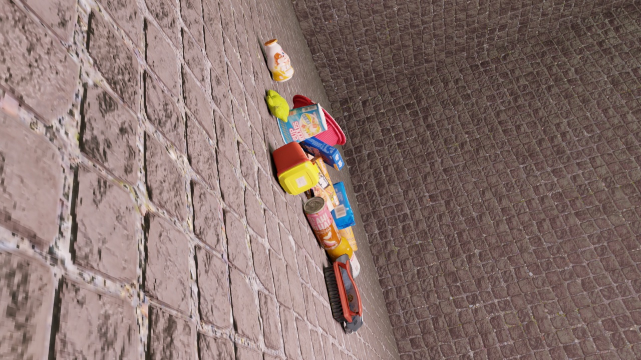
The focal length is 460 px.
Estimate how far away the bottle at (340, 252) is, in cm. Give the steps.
Edges: (327, 250), (355, 278)
Real size parallel to the image plane ≈ 10.9 cm
Size in the image = sqrt((355 - 327)^2 + (278 - 250)^2) = 40 px
Distance from the camera = focal length * real size / size in the image = 460 * 10.9 / 40 = 125.3 cm
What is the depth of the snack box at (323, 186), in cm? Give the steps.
Edges: (312, 158), (331, 209)
Real size parallel to the image plane ≈ 14.7 cm
Size in the image = sqrt((331 - 312)^2 + (209 - 158)^2) = 54 px
Distance from the camera = focal length * real size / size in the image = 460 * 14.7 / 54 = 125.2 cm
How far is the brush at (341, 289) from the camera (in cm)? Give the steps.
Edges: (336, 261), (349, 321)
Real size parallel to the image plane ≈ 14.8 cm
Size in the image = sqrt((349 - 336)^2 + (321 - 261)^2) = 61 px
Distance from the camera = focal length * real size / size in the image = 460 * 14.8 / 61 = 111.6 cm
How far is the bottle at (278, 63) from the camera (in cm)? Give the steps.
Edges: (269, 40), (286, 81)
Real size parallel to the image plane ≈ 11.8 cm
Size in the image = sqrt((286 - 269)^2 + (81 - 40)^2) = 44 px
Distance from the camera = focal length * real size / size in the image = 460 * 11.8 / 44 = 123.4 cm
